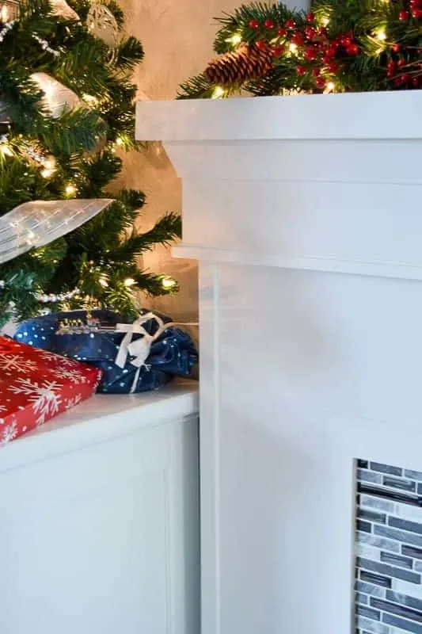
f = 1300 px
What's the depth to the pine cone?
1.76 metres
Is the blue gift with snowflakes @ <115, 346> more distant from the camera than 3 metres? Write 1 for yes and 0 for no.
0
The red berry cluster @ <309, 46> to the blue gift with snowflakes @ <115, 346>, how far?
0.52 metres
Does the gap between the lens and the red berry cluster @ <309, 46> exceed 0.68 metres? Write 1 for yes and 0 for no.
1
